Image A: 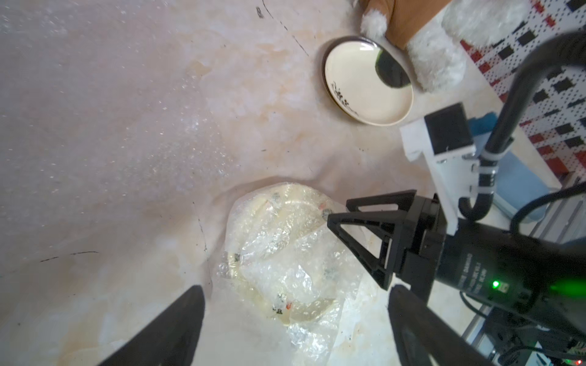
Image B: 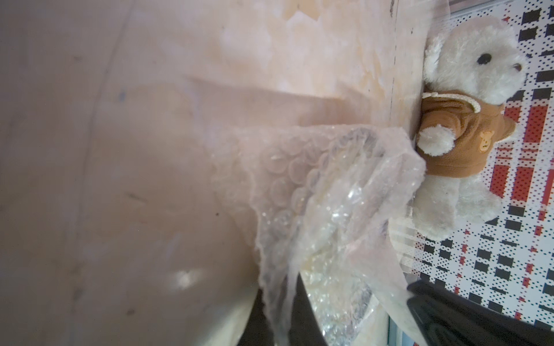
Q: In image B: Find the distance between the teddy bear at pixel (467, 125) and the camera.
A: 0.286 m.
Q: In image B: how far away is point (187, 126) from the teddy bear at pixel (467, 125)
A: 0.383 m.
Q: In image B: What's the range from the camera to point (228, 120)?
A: 0.074 m.
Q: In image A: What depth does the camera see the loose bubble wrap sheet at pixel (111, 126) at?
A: 0.243 m.
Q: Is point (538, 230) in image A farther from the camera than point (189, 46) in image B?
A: Yes.
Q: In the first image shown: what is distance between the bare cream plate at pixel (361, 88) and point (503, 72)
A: 0.359 m.
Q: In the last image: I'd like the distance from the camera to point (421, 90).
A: 0.312 m.
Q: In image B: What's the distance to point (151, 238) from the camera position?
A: 0.061 m.
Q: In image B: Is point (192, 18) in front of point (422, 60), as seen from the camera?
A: Yes.
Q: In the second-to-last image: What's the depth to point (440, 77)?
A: 0.332 m.
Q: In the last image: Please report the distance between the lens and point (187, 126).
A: 0.064 m.
